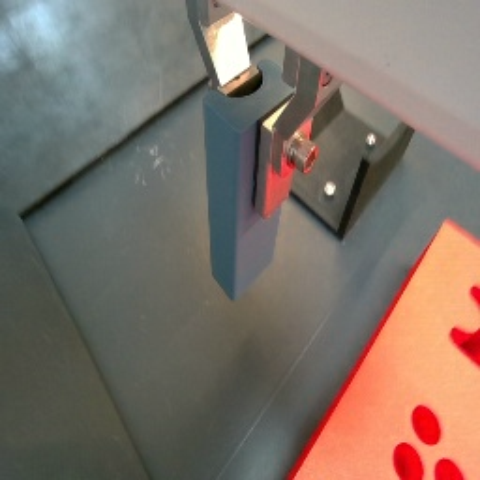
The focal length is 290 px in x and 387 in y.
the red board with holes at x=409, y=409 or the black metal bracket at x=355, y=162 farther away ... The black metal bracket.
